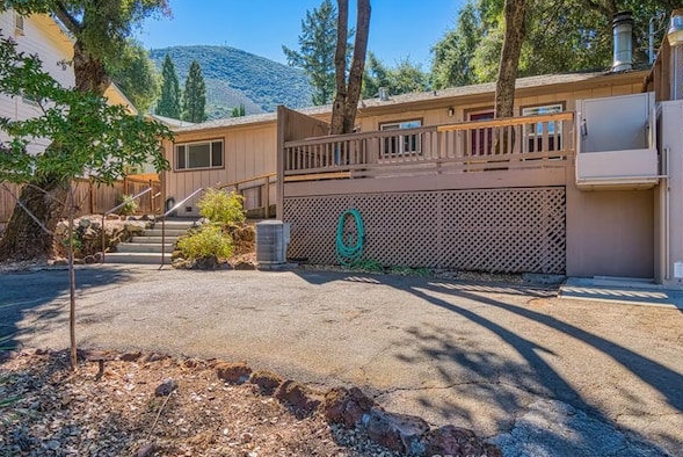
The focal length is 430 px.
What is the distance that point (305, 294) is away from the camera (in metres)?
5.52

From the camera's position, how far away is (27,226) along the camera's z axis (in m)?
9.02

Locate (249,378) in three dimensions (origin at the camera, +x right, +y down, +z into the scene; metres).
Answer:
(-0.59, 0.96, 2.77)

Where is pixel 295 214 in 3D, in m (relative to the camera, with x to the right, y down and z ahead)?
(-0.95, -0.30, 8.86)

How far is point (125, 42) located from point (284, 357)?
372 inches

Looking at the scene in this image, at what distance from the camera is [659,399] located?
2.50 meters

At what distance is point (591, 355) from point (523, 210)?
393 centimetres

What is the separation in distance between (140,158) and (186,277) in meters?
4.14

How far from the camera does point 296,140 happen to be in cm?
907

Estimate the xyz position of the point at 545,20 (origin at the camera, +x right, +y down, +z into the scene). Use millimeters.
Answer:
(6987, -7122, 14578)

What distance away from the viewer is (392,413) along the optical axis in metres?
2.29

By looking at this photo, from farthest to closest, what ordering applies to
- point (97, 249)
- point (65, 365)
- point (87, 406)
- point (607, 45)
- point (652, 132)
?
point (607, 45) > point (97, 249) > point (652, 132) > point (65, 365) > point (87, 406)

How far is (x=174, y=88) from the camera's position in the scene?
4525 centimetres

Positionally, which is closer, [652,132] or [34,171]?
[34,171]

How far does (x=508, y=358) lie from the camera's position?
3129 mm

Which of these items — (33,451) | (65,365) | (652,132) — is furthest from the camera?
(652,132)

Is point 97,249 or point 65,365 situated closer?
point 65,365

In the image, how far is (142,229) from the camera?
10.2 meters

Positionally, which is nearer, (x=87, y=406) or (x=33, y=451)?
(x=33, y=451)

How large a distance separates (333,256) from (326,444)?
630cm

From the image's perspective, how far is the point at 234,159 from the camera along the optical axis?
13.8m

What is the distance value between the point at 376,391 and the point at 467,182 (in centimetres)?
526

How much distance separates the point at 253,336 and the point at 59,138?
2.05 metres
